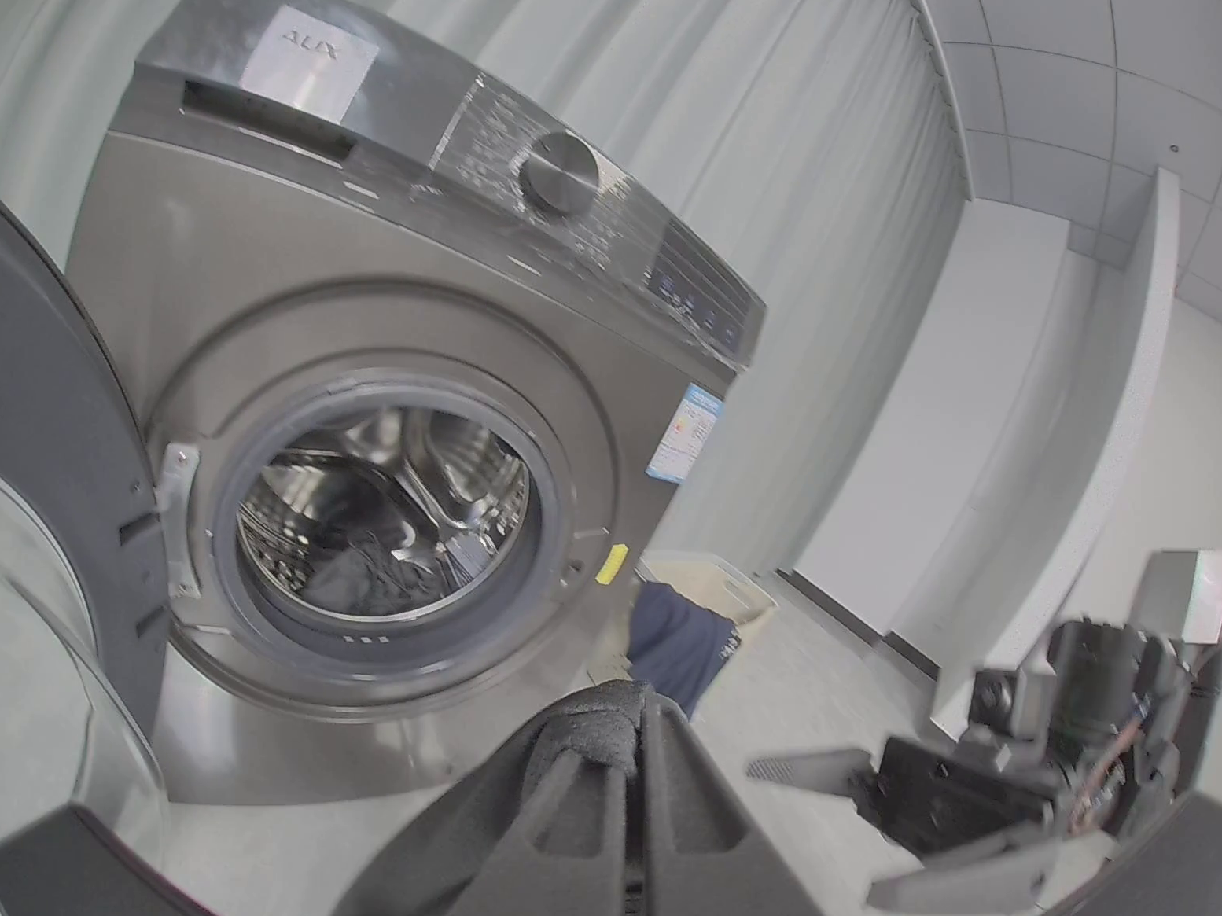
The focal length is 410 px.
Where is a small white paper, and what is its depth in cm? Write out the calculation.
Location: (696, 415)
Endpoints: (663, 479), (708, 393)
Span in the image = √((708 − 663)² + (479 − 393)²) = 97 px
True span ≈ 11.2 cm
Distance from the camera = focal length × true span ÷ span in the image = 410 × 11.2 ÷ 97 = 47.3 cm
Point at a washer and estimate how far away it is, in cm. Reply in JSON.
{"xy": [423, 360], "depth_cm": 27.6}
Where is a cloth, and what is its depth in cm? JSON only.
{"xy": [680, 641], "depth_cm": 72.7}
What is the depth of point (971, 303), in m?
1.878
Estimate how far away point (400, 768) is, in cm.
44.9
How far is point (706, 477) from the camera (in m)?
1.470
